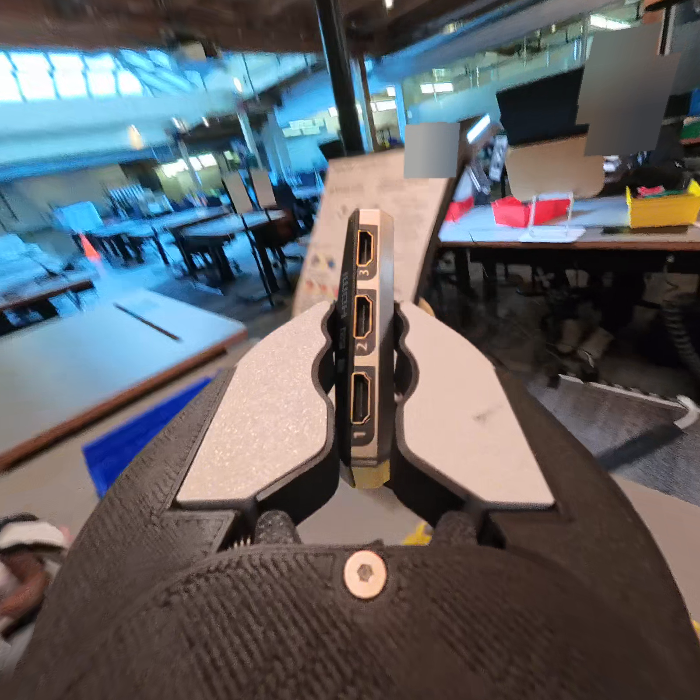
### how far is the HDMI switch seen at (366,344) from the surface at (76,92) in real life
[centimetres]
708 centimetres

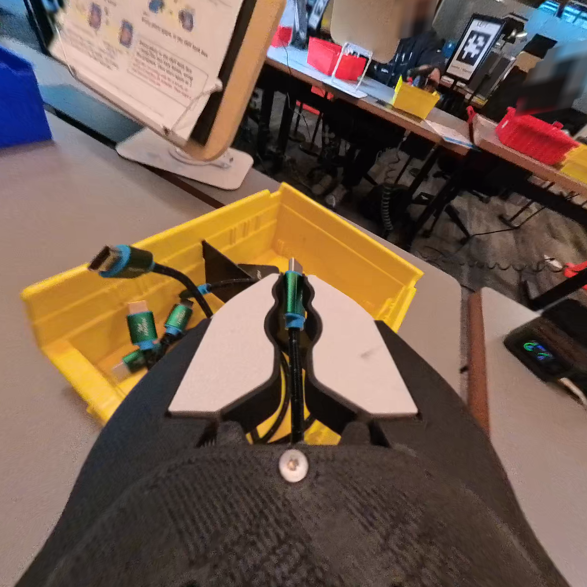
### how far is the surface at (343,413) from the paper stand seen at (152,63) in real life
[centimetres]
47 centimetres

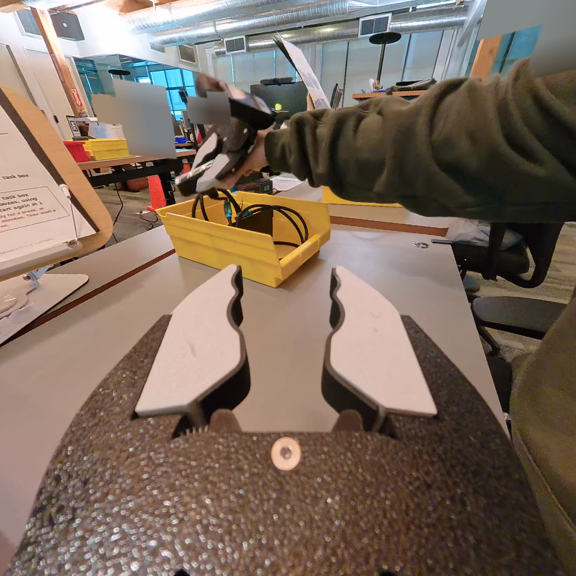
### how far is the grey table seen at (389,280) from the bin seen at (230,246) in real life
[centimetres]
29 centimetres

